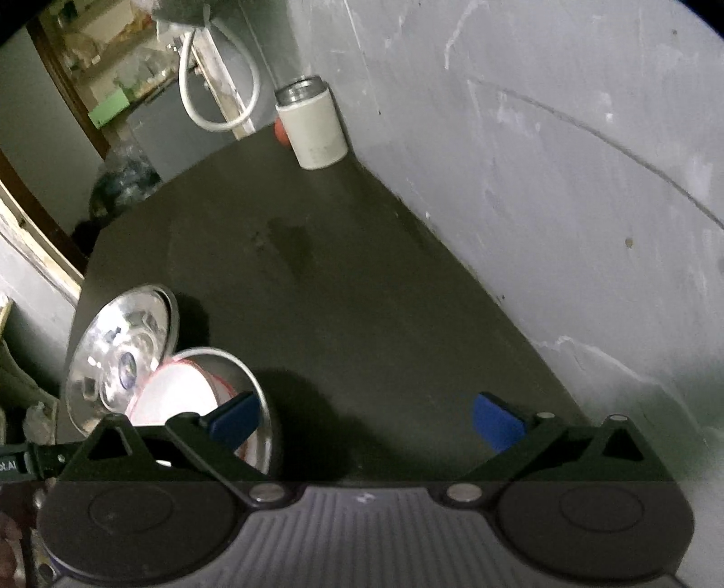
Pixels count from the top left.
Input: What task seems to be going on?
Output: Possibly handling metal dishes
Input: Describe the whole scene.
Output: A two-fingered gripper with blue pads is open over a dark countertop beside a bare grey wall. Shiny metal dishes, one with a white and red item in it, sit on the left, and a pale container with a dark top stands near the wall at the back. Cluttered shelves and a looped white hose are visible in the background.
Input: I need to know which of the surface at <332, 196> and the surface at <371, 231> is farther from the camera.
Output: The surface at <332, 196>.
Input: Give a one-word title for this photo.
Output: Countertop
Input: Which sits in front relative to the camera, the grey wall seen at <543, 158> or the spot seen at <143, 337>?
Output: The grey wall.
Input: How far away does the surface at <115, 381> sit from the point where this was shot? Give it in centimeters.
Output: 26 cm.
